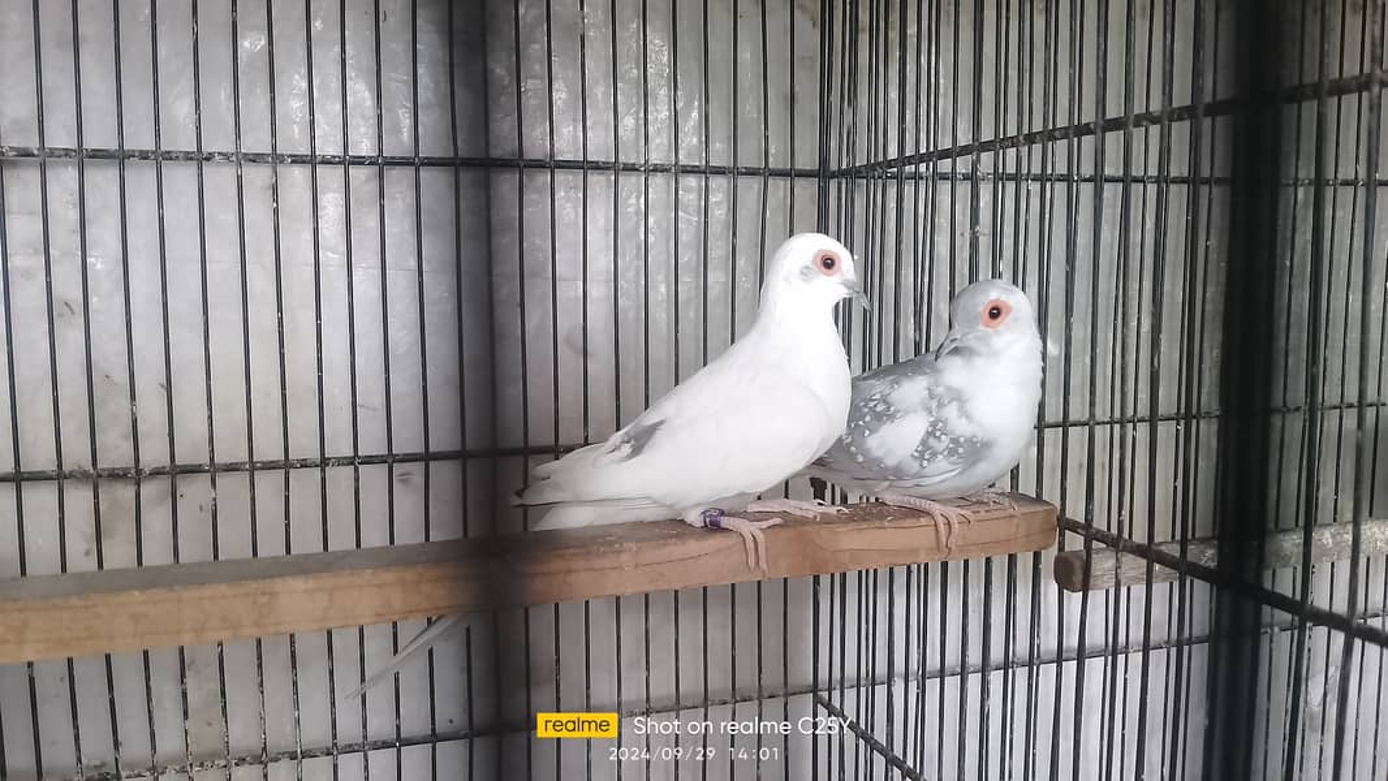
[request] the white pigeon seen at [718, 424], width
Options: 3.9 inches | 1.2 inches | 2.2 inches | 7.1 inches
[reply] 2.2 inches
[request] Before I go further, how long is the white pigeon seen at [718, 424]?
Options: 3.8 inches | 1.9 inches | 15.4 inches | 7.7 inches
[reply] 7.7 inches
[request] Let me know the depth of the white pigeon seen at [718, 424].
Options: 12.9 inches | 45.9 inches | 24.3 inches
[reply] 12.9 inches
